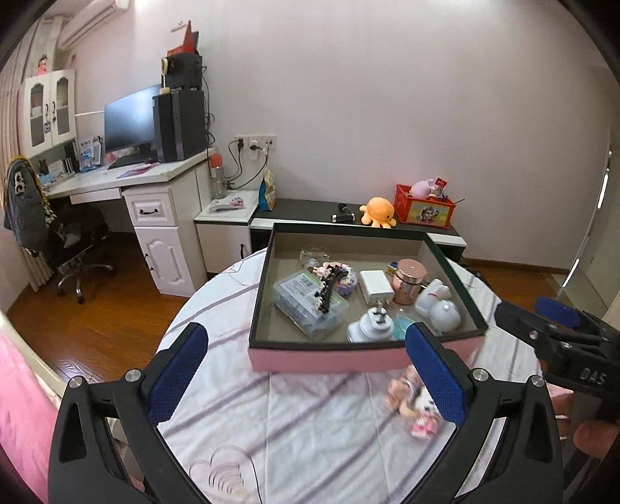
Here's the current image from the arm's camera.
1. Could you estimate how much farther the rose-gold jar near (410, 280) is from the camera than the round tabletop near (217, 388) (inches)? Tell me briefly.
Approximately 3.5 inches.
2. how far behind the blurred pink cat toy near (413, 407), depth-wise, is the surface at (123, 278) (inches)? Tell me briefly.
Roughly 44.7 inches farther from the camera.
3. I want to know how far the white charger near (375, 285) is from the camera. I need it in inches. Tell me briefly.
About 12.9 inches from the camera.
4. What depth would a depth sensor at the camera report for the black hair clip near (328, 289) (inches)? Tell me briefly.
Close to 11.5 inches.
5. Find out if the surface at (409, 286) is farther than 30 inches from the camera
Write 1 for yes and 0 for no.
0
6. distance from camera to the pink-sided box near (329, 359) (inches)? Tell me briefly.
8.7 inches or so.
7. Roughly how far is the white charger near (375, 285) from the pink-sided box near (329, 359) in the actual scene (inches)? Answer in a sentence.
My estimate is 5.6 inches.
